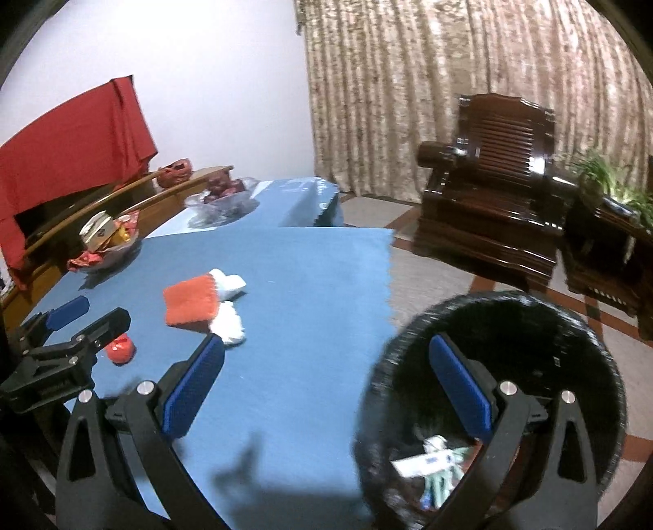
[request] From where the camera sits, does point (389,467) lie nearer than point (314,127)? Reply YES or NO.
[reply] YES
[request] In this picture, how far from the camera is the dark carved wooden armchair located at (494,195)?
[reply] approximately 1.17 m
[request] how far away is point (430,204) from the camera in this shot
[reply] approximately 1.18 m
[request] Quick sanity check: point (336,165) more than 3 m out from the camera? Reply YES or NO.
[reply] NO
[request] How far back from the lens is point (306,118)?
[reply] approximately 2.29 m
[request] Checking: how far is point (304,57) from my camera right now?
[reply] approximately 1.94 m
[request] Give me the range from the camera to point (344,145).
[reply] approximately 2.27 m
